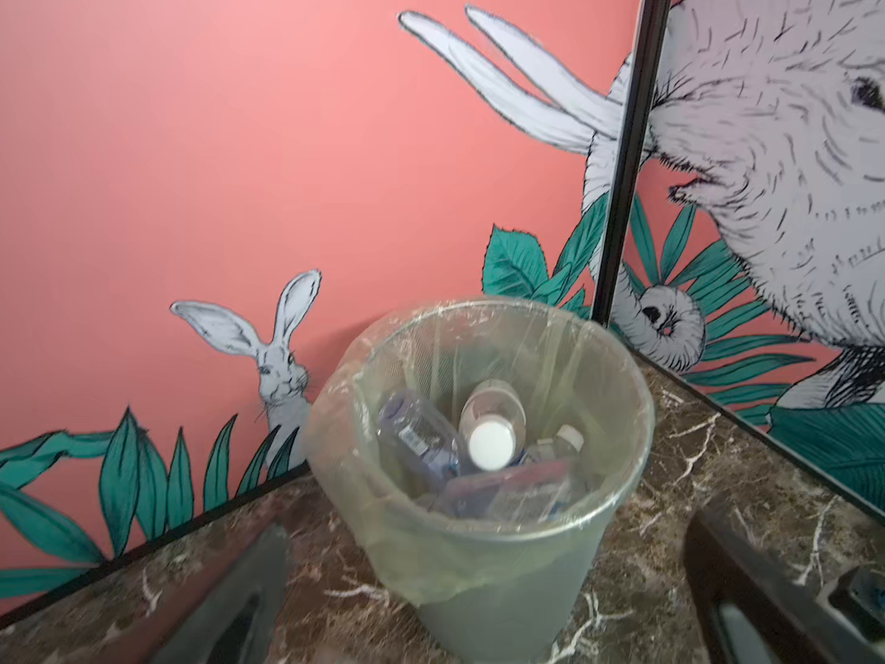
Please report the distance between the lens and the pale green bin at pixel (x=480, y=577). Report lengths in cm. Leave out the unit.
28.0
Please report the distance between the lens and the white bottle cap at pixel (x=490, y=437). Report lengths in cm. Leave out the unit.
36.3
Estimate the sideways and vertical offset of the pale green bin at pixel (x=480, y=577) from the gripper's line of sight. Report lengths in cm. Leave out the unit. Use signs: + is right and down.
[+0.1, +19.7]
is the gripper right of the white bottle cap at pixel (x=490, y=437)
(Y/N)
N.
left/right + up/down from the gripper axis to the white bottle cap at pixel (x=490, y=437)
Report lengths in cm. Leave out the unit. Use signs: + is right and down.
[+1.1, +17.7]
